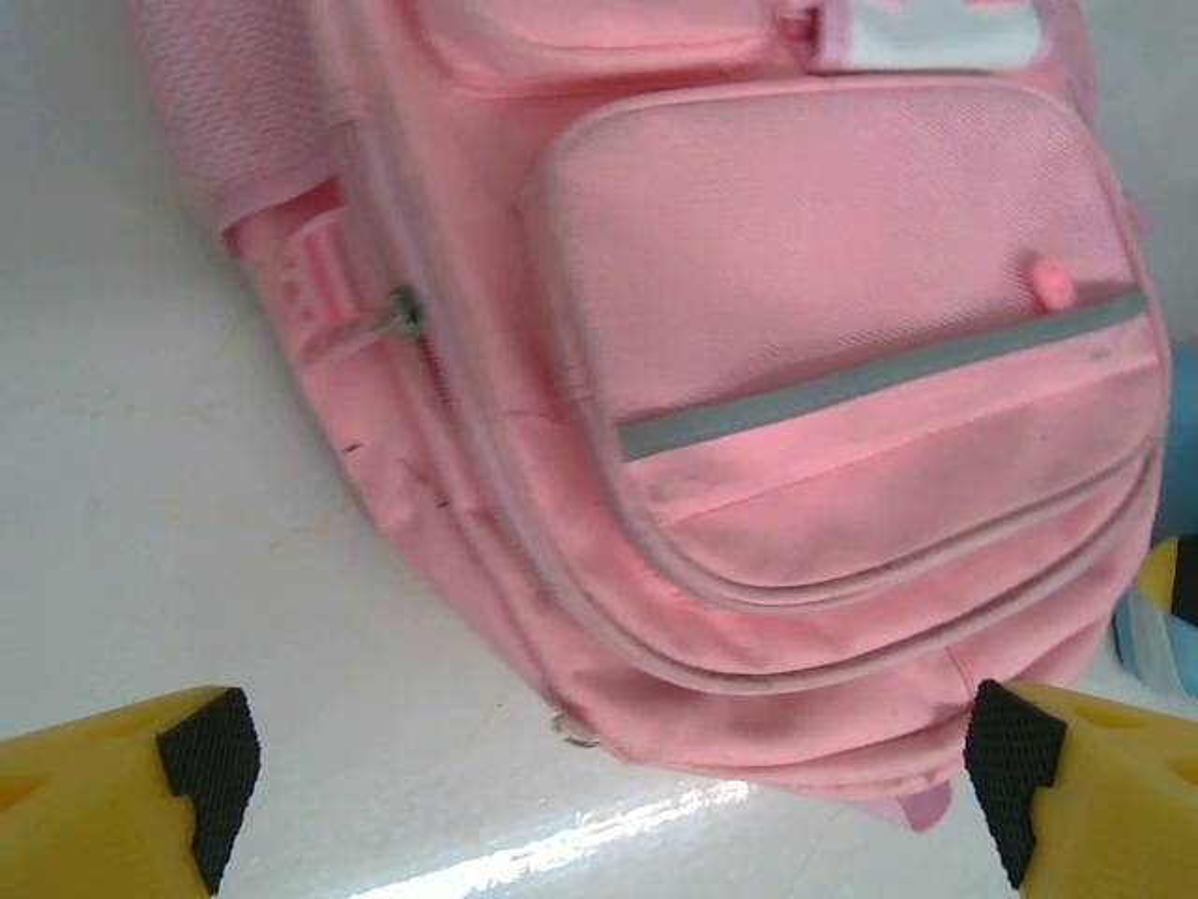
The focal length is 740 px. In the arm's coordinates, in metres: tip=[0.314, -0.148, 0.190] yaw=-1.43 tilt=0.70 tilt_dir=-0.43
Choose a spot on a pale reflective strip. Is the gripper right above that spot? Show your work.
Pale reflective strip: pixel (880, 373)
Spot straight below the gripper: (403, 609)
Gap right in the image ≈ 0.120 m
Gap up in the image ≈ 0.070 m
Image right, in the arm's axes = (cos(yaw), sin(yaw)) = (cos(-1.43), sin(-1.43)) = (0.140, -0.990)
Image up, in the arm's axes = (-sin(yaw), cos(yaw)) = (0.990, 0.140)
Move = gap right · image right + gap up · image up = 0.120 · (0.140, -0.990) + 0.070 · (0.990, 0.140) = (0.086, -0.109) m
Goal = tip + move = (0.314, -0.148) + (0.086, -0.109) = (0.400, -0.257) m
Distance to move = √(0.086² + (-0.109)²) = 0.139 m
Lined up (within 0.02 m)? 0.139 ≥ 0.02, so no
